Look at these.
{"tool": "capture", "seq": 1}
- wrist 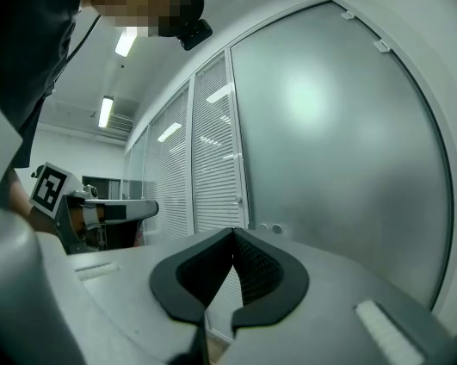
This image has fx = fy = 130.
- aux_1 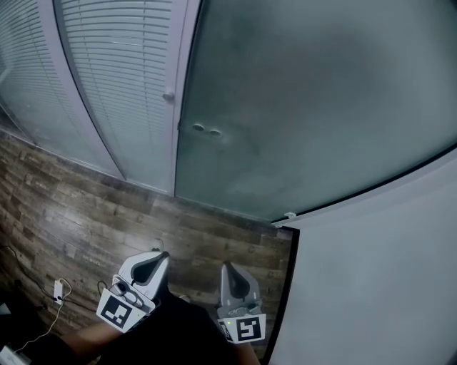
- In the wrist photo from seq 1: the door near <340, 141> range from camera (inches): 12.9
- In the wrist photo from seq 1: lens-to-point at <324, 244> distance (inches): 14.6
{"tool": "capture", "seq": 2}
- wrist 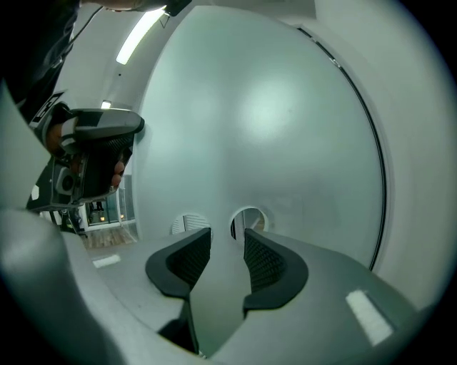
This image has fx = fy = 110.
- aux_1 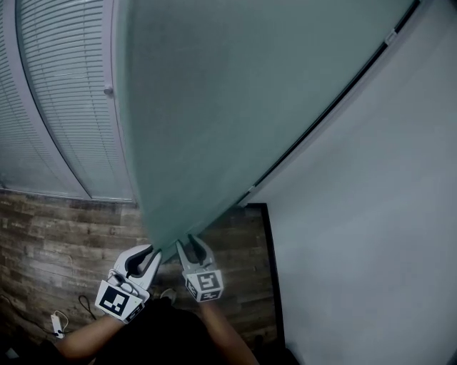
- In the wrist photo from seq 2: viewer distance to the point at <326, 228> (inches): 5.6
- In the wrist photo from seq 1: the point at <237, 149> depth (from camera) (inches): 23.7
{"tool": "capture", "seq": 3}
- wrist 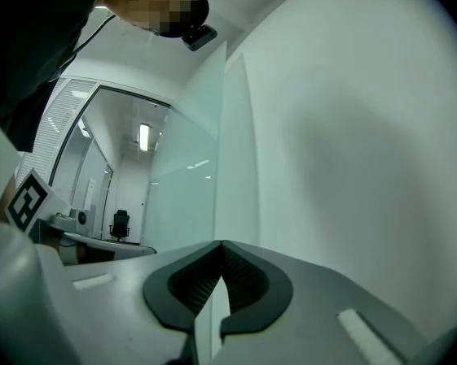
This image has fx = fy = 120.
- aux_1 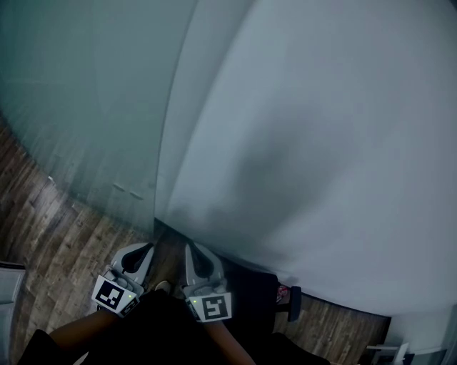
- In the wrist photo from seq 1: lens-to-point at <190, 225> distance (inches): 32.5
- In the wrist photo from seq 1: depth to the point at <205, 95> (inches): 30.6
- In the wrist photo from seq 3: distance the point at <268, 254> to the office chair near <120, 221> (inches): 149.3
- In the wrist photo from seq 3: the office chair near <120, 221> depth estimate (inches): 96.6
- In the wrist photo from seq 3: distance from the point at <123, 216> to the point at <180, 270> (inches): 149.6
